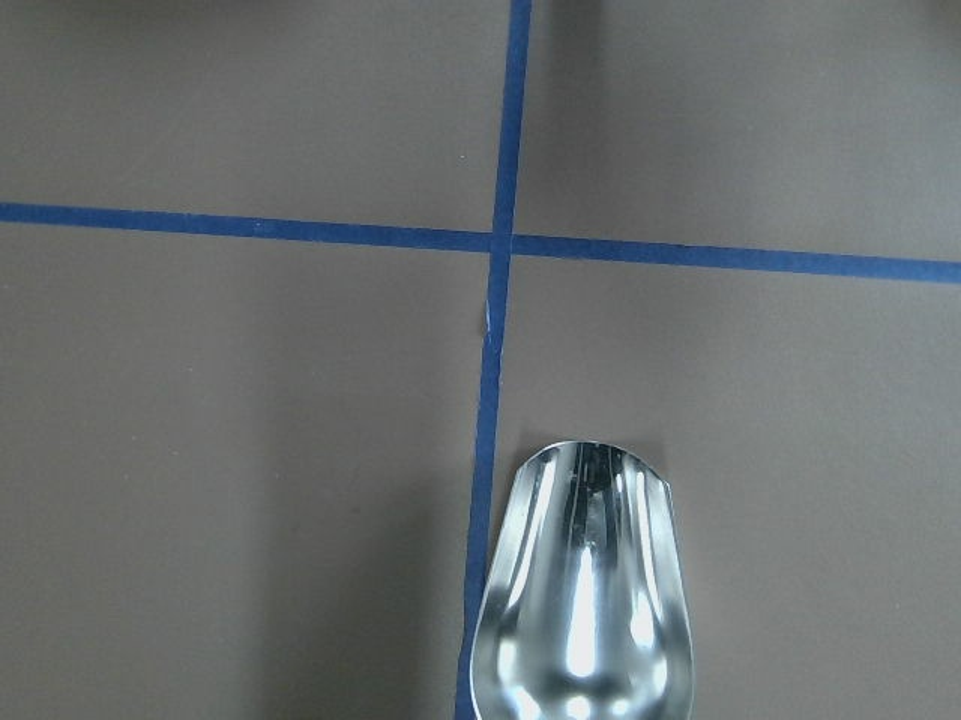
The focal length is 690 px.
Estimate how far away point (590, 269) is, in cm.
33.9
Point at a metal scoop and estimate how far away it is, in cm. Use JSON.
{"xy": [581, 638], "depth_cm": 31.5}
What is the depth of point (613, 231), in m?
0.338
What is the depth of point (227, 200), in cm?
35.2
